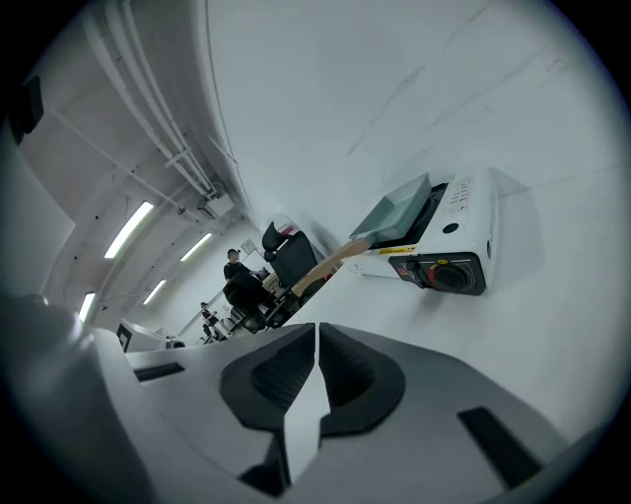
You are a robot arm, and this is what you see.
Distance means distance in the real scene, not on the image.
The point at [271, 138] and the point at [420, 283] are 93.9 cm apart.
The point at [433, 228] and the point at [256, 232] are 567.8 cm apart.
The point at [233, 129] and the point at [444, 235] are 152.5 cm apart.
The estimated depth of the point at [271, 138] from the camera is 69.6 cm.
